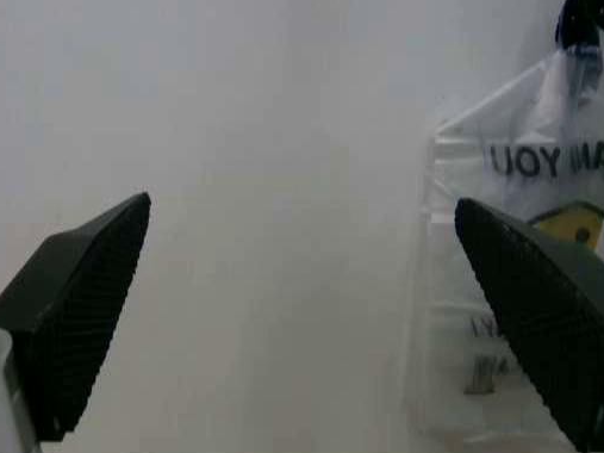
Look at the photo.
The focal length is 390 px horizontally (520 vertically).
The z-distance from the camera to the wall seen at (273,97) is 19 inches.
Of the point at (541,200) and the point at (174,358), the shallower in depth is the point at (541,200).
The actual distance between the point at (174,358) and the wall seen at (273,97) is close to 12 inches.
The point at (369,315) is at a depth of 21 inches.
Measured from the camera, the point at (26,229) is 21 inches away.
